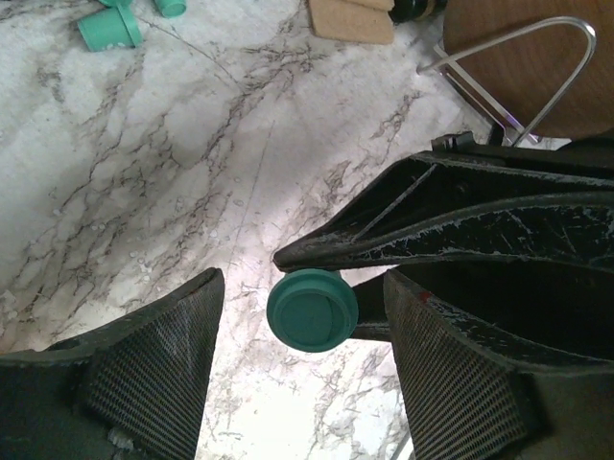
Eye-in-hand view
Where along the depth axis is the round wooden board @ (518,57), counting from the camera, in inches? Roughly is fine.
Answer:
Maybe 15 in.
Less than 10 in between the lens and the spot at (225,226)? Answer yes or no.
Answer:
No
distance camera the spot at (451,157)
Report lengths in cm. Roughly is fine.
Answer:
15 cm from the camera.
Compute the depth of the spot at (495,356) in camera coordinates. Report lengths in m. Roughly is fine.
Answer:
About 0.07 m from the camera.
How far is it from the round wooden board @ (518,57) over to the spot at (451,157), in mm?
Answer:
Around 326 mm.
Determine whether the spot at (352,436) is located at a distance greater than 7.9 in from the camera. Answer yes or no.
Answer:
Yes
